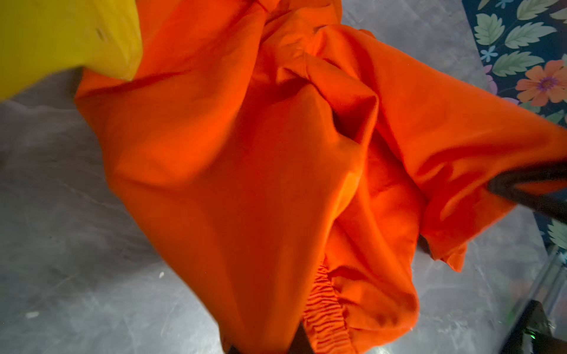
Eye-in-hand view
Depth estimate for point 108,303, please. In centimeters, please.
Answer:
13.6 centimeters.
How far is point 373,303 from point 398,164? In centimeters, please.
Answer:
13.0 centimeters.
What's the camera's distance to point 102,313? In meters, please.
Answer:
0.134 meters.
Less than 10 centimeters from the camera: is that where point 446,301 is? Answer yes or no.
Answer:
No.
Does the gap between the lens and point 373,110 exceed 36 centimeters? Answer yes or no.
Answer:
No.
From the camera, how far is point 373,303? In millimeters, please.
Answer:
168 millimeters.
